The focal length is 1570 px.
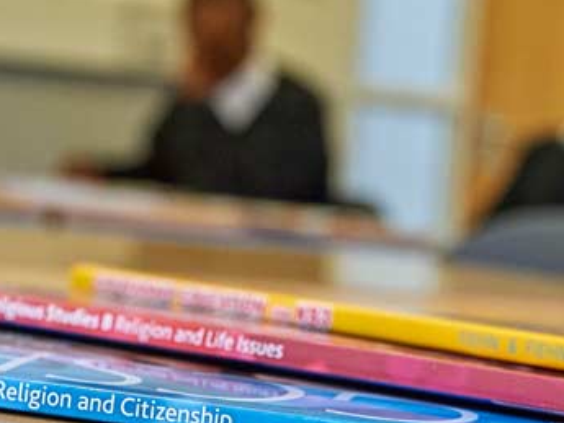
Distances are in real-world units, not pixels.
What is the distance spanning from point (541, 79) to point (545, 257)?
3664mm

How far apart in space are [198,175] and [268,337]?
14.2ft

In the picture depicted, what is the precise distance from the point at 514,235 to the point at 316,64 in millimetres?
3590

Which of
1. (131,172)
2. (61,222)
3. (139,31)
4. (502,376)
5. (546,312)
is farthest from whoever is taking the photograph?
(139,31)

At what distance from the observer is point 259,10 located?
5.40m

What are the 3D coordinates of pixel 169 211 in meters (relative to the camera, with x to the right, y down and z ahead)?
(-0.18, 0.00, 2.52)

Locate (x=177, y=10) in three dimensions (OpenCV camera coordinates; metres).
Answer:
(-0.39, -0.74, 5.80)

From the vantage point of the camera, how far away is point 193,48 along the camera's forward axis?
508 cm

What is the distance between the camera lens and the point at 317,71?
19.5 feet

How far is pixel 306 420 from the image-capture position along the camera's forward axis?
18.5 inches

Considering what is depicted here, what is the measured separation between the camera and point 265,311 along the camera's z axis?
0.63 metres

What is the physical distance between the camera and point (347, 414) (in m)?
0.48

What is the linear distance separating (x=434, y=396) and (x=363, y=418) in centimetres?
6

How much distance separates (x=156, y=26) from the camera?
18.8 ft

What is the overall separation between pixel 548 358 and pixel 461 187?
17.6ft

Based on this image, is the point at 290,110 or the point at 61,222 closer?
the point at 61,222

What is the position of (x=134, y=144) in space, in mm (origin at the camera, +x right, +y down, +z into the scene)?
(-552, -252, 5896)

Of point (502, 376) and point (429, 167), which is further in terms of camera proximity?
point (429, 167)

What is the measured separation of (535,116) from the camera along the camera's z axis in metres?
5.92

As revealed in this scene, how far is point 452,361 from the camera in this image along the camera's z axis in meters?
0.53

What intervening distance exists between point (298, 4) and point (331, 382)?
18.1 feet

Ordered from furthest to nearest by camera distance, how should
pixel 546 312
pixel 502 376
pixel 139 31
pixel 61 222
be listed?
pixel 139 31
pixel 61 222
pixel 546 312
pixel 502 376

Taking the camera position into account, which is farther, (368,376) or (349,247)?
(349,247)
